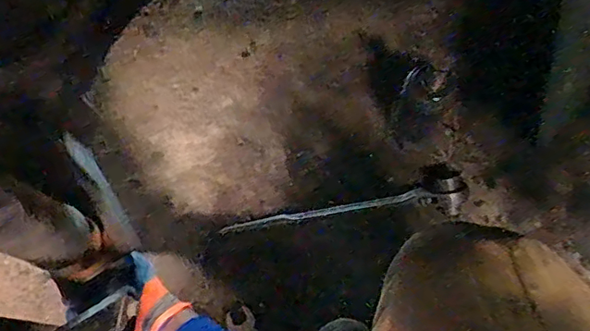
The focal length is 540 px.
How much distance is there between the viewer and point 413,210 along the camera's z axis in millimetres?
767

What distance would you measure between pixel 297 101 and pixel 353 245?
0.820 ft

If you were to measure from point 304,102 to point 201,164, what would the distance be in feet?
0.632

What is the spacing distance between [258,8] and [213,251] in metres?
0.406

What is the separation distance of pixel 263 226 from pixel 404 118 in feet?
0.867

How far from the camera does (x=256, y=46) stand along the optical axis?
891mm

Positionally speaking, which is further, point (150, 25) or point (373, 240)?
point (150, 25)

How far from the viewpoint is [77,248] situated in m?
0.491

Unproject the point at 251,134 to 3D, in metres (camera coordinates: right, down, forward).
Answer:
(-0.069, -0.049, 0.856)

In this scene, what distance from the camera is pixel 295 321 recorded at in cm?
78.3

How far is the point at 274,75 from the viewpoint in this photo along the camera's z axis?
2.875ft

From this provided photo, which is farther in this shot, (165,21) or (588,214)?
(165,21)

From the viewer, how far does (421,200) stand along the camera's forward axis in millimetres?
766

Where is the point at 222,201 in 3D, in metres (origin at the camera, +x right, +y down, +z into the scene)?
(-0.113, 0.055, 0.834)

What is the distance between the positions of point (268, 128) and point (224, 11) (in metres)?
0.226

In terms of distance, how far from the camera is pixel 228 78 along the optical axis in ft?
2.869

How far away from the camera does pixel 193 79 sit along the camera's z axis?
873mm

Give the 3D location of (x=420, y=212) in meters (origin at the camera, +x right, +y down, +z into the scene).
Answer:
(0.181, 0.067, 0.775)

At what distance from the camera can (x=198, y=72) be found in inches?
34.65

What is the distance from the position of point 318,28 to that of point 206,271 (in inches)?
16.42
